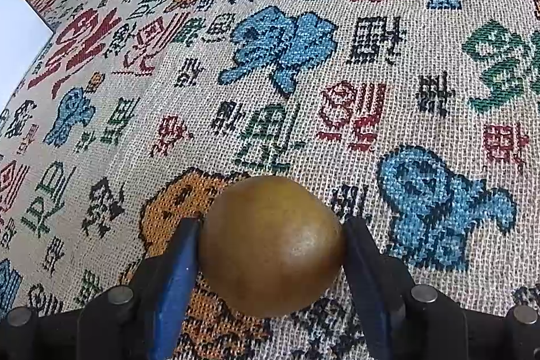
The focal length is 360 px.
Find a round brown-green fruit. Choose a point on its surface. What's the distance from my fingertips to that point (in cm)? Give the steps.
Where the fingertips would meet: pixel (272, 233), depth: about 12.9 cm
Round brown-green fruit: pixel (272, 245), depth: about 9.4 cm
Forward = object depth - fingertip depth = 9.4 - 12.9 = -3.5 cm
Right of the fingertips: about 0.0 cm
Down from the fingertips: about -0.7 cm
Total distance = sqrt(forward^2 + right^2 + down^2) = sqrt((-3.5)^2 + 0.0^2 + (-0.7)^2) = 3.6 cm
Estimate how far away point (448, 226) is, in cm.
11.8
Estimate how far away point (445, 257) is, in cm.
11.2
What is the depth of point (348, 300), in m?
0.116
